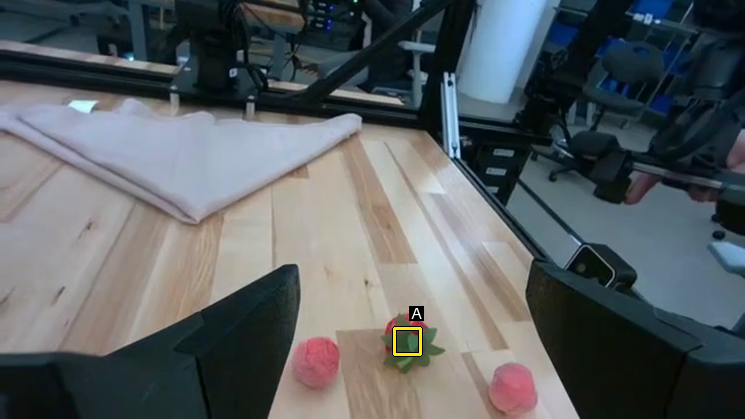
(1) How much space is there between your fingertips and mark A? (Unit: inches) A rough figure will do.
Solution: 6
